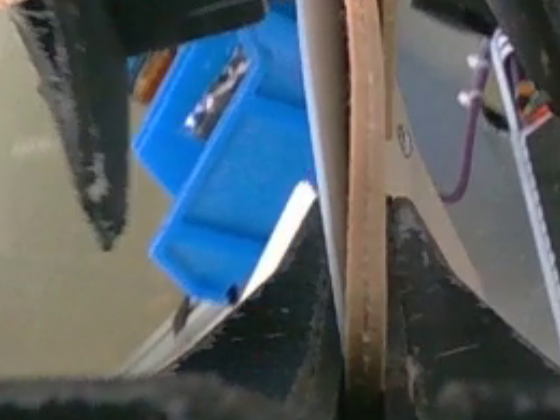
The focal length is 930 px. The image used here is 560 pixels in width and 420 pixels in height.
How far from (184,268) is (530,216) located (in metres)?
0.353

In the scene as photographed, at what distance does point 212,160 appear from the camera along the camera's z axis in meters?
0.763

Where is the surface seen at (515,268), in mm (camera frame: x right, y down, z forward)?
(147, 35, 569)

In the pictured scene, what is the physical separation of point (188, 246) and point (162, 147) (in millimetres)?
134

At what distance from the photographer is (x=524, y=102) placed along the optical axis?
59.1 centimetres

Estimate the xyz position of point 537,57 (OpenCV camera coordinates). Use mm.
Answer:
(52, -31, 181)

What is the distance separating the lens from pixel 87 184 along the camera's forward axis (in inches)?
7.17

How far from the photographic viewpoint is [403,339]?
88mm

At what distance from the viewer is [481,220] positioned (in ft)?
1.993

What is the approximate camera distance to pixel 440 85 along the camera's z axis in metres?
0.688

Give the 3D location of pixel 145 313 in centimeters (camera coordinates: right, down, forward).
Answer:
(-26.5, 20.3, 194.6)

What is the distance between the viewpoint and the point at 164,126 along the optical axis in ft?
2.935

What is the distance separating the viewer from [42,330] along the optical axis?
76.69 inches

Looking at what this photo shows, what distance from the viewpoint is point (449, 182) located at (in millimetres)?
650

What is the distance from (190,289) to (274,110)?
0.631 ft
